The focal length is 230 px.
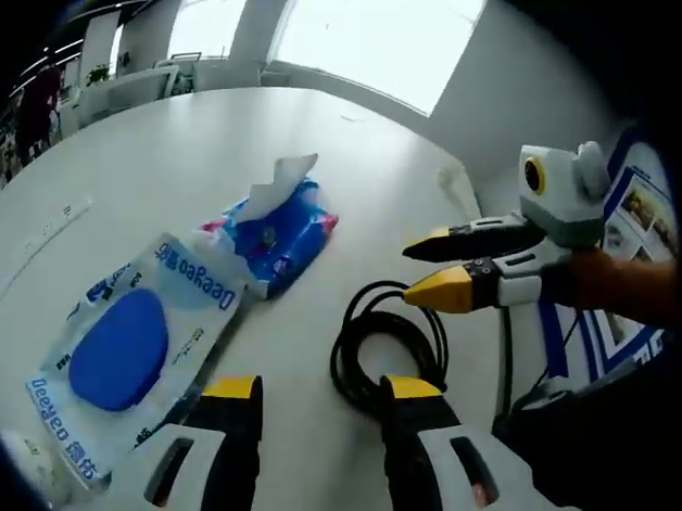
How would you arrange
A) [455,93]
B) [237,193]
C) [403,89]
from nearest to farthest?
[237,193], [455,93], [403,89]

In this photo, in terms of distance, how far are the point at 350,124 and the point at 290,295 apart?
66.0 centimetres

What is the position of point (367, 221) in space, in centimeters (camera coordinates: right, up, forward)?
(3.7, 4.6, 31.5)

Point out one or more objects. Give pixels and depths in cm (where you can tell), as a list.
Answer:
- blue tissue pack (280, 227): 21.4 cm
- white table (159, 156): 27.9 cm
- black coiled cable (389, 343)
- blue oval lid (126, 341)

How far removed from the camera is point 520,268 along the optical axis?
116mm

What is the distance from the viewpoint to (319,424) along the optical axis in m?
0.137

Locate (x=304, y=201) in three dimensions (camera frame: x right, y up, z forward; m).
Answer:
(-0.038, 0.058, 0.240)

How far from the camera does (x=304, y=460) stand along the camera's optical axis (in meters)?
0.114

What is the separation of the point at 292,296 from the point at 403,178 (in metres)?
0.389

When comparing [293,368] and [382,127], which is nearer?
[293,368]

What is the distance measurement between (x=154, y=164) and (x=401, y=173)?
497mm

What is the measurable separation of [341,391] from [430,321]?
0.121 metres

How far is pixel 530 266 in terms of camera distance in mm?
115

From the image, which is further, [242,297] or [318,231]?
[318,231]

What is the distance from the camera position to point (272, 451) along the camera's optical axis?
0.111 metres

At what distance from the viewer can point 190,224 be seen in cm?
21.5

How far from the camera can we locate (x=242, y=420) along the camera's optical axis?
6.2cm

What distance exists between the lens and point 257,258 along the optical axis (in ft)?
0.638
